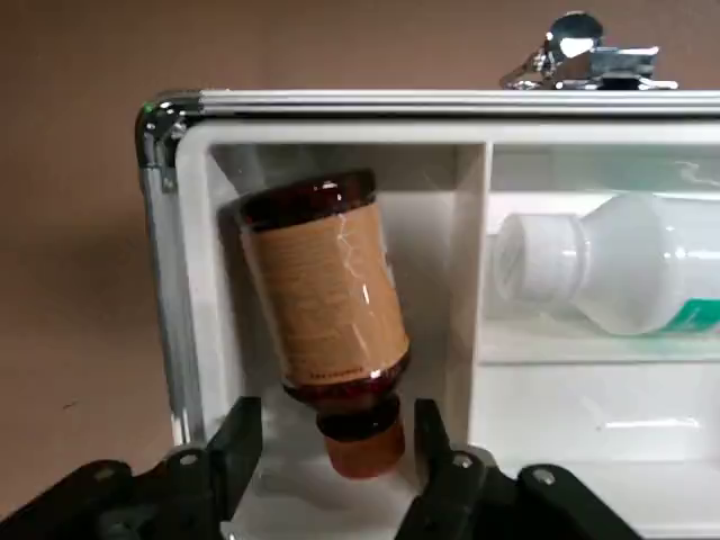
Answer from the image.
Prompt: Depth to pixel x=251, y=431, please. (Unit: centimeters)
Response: 13.4 cm.

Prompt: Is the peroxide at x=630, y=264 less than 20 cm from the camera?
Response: Yes.

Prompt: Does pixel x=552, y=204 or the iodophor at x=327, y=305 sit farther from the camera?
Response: Pixel x=552, y=204.

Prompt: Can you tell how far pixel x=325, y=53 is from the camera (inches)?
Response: 8.5 in.

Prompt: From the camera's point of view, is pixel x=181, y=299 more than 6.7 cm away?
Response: Yes.

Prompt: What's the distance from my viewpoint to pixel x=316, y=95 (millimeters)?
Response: 113 mm.

